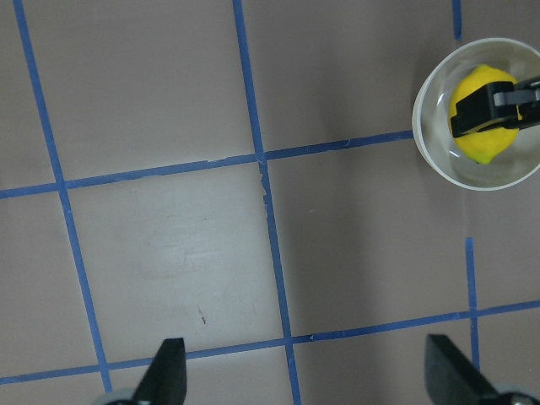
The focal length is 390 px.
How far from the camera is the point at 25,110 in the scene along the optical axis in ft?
1.47

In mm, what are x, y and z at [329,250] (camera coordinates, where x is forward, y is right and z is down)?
(484, 71, 57)

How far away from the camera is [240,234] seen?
0.48 meters

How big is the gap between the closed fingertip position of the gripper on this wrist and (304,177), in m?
0.32

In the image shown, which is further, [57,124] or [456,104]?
[57,124]

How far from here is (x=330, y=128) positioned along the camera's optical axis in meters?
0.46

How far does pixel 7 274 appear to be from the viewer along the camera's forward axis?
480 millimetres

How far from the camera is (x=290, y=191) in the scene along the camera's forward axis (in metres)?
0.47

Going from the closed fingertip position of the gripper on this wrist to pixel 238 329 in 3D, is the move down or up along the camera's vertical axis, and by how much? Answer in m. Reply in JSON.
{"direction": "down", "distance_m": 0.103}

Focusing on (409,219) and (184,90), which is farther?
(409,219)

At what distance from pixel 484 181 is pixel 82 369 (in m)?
0.54

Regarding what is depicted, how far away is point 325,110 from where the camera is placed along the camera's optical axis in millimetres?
455

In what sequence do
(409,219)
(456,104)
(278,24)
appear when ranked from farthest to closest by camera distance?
(409,219) > (278,24) > (456,104)

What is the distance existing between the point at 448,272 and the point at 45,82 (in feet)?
1.74

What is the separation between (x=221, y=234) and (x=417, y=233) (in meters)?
0.24

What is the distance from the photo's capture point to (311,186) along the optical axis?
470 mm

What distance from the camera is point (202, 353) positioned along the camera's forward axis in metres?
0.50

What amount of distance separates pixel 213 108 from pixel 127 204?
0.15 m

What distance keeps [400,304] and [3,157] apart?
512 mm

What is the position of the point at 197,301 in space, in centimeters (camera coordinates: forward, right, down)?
(49.2, -9.3, 12.3)

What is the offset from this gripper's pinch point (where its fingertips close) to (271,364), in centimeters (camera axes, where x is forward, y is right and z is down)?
(34.8, -1.4, 15.0)

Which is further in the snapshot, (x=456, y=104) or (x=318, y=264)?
(x=318, y=264)

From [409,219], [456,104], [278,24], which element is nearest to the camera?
[456,104]

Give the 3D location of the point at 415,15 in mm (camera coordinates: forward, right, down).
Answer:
(440, 161, -212)

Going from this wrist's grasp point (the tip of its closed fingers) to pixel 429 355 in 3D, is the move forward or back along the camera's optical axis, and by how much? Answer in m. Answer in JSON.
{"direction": "back", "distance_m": 0.020}

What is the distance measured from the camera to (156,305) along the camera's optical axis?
0.49 meters

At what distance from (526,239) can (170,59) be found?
48.3cm
